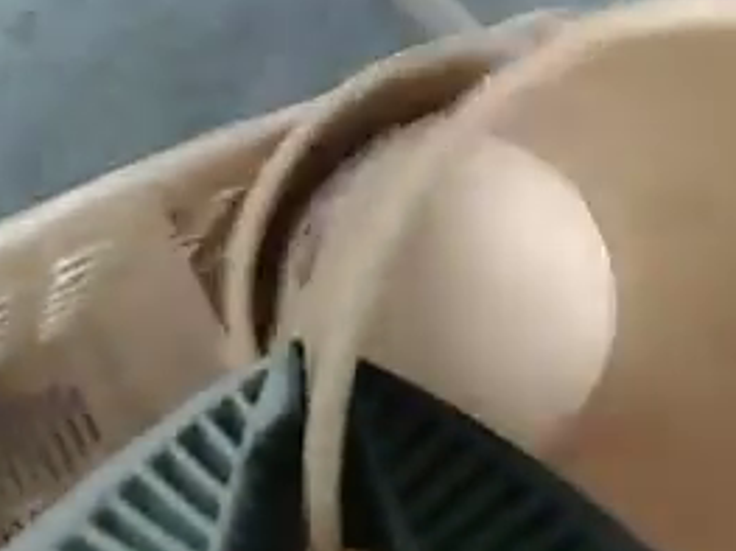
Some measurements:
Q: the point at (93, 9) further than 40 cm from cam
A: No.
Q: From this vantage point, how far off is the point at (390, 32)? Report lengths in centimeters.
A: About 30.3 cm.
Q: How far is the point at (93, 9) located from the point at (390, 32)? Report lengths in centimeters.
A: About 6.9 cm.
Q: camera to the point at (272, 99) distance pls
Report lengths in centimeters.
A: About 29.5 cm.
Q: The point at (300, 96) is how far from the camera? Report lengths in centimeters.
A: About 29.7 cm.
Q: Give me the depth of the point at (23, 121). Report lengths in centimeters.
A: About 28.2 cm.
Q: Checking: how far is the point at (155, 26) from my camera right now? Report lengths in centimeters.
A: About 29.0 cm.
